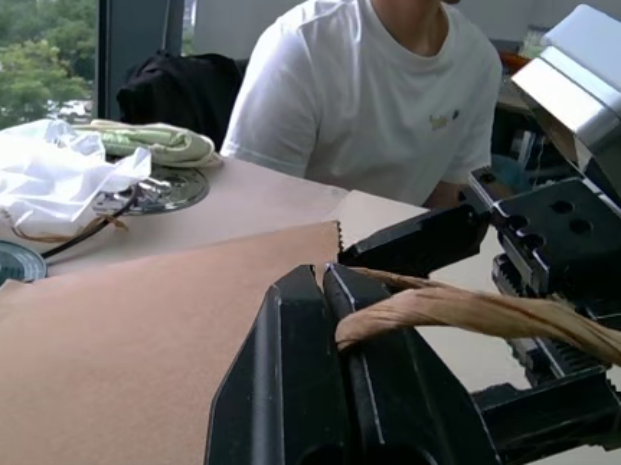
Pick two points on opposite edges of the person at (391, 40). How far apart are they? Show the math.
Actual size ≈ 35.1 cm
Endpoints: (282, 15), (501, 67)
Size in pixels = √((501 - 282)² + (67 - 15)²) = 225 px
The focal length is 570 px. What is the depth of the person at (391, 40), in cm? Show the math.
Distance = focal length × actual size / size in pixels = 570 × 35.1 / 225 = 88.9 cm
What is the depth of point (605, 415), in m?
0.13
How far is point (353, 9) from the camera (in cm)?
79.7
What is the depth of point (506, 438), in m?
0.13
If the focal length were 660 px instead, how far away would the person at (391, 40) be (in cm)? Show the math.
Distance = focal length × actual size / size in pixels = 660 × 35.1 / 225 = 103.0 cm
